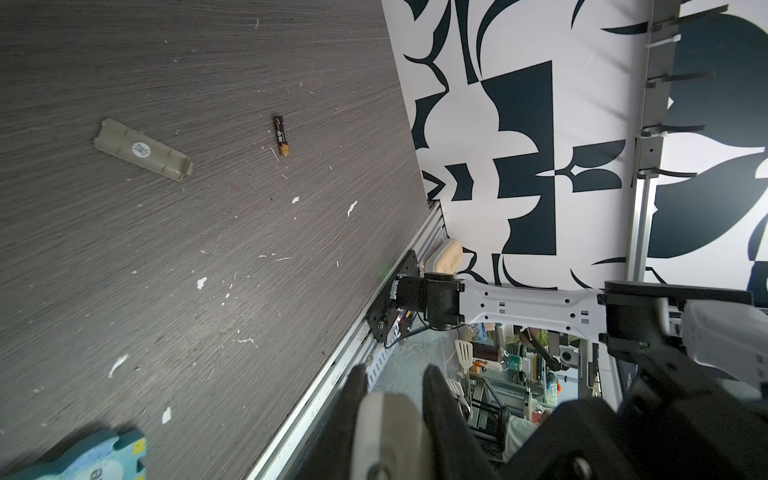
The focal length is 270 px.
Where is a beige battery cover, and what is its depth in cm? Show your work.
Position in the image: (118, 141)
Edges: (138, 165), (150, 138)
Apparent size = sqrt((150 - 138)^2 + (165 - 138)^2) = 30 px
Real size ≈ 2.3 cm
Distance from the camera = focal length * real size / apparent size = 270 * 2.3 / 30 = 20.7 cm
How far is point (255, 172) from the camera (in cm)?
30.4
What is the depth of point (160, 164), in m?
0.23
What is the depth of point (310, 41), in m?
0.38
